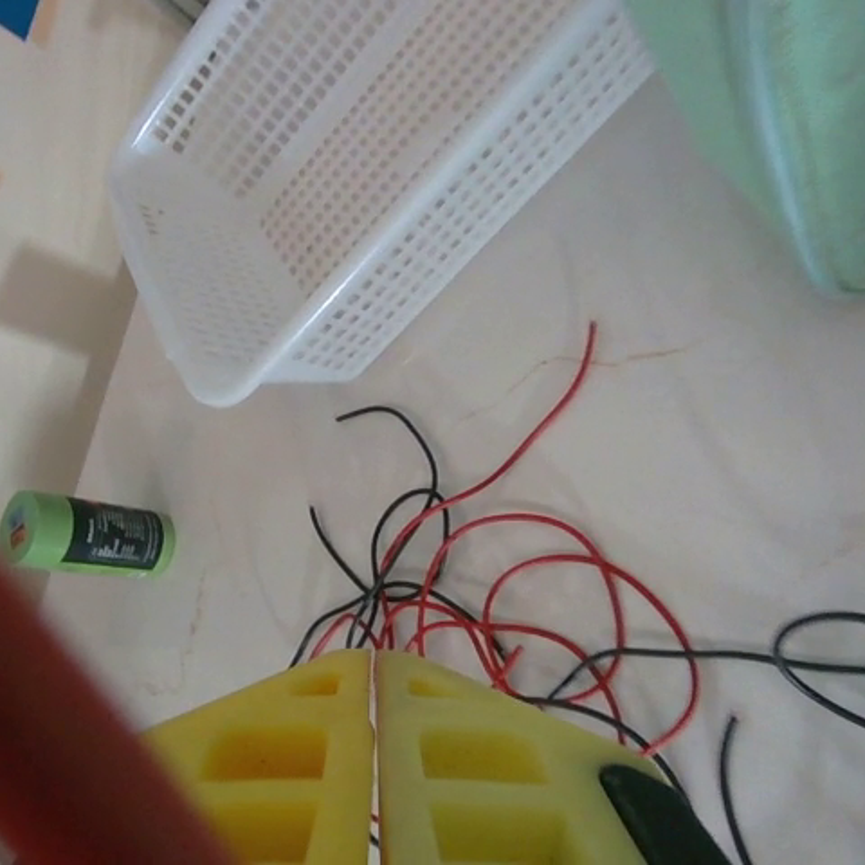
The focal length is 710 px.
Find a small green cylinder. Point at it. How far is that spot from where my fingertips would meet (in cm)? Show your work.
Where the fingertips would meet: at (374, 685), depth ≈ 9.4 cm
Small green cylinder: at (53, 532), depth ≈ 44.4 cm
Forward = object depth − fingertip depth = 44.4 − 9.4 = 35.0 cm
Right of the fingertips ≈ -19.7 cm
Down from the fingertips ≈ 2.9 cm
Total distance = √(forward² + right² + down²) = √(35.0² + (-19.7)² + 2.9²) = 40.3 cm
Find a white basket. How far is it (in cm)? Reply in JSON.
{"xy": [328, 152], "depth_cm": 50.4}
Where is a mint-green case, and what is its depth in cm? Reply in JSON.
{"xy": [813, 98], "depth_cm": 17.1}
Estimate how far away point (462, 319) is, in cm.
40.7
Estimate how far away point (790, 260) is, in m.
0.308
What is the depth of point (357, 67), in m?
0.498
